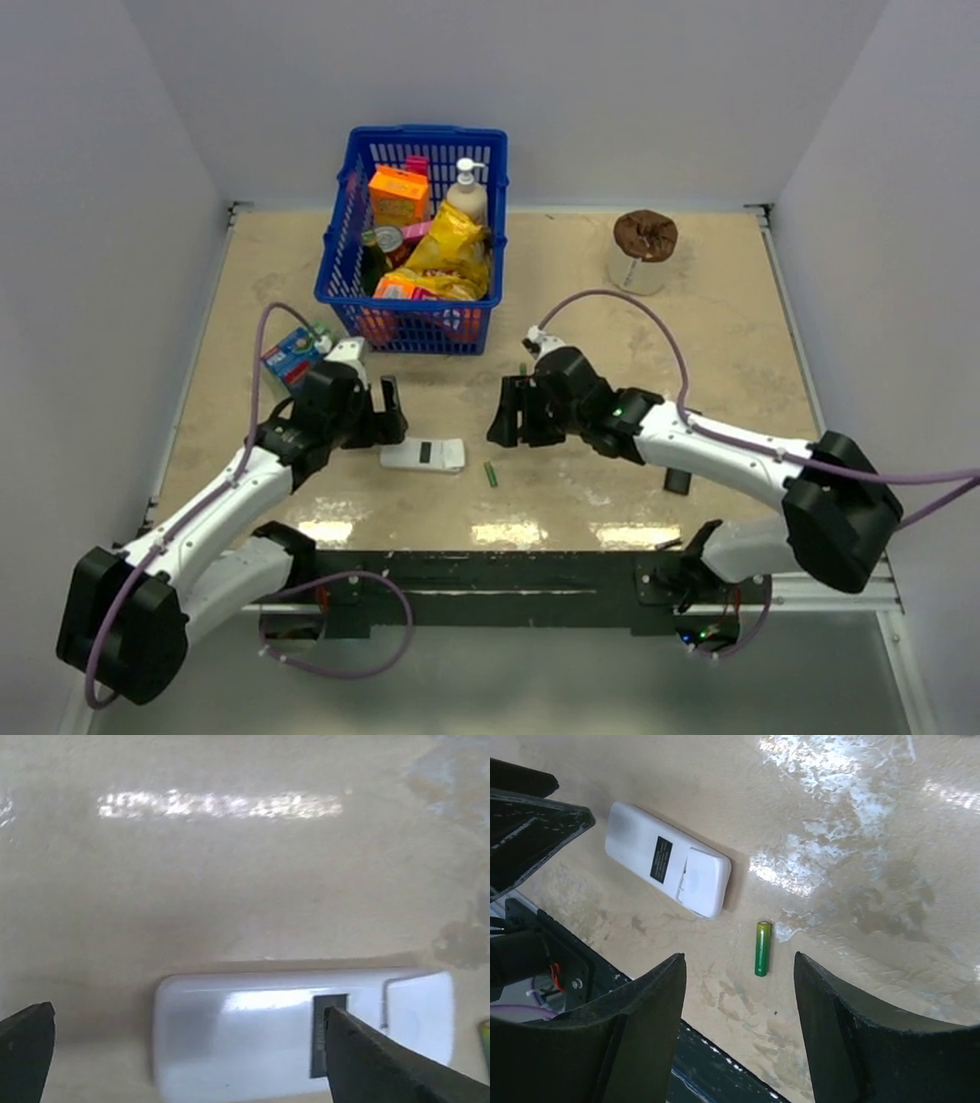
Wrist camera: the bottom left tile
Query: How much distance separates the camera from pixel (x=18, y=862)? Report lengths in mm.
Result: 177
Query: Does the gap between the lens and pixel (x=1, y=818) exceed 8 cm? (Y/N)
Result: Y
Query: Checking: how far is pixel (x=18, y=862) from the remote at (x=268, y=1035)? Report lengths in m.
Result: 0.120
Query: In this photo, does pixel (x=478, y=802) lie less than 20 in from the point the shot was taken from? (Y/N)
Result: Y
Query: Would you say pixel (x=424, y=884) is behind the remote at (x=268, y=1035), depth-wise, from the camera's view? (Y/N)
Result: Y
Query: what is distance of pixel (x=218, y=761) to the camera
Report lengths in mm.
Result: 199
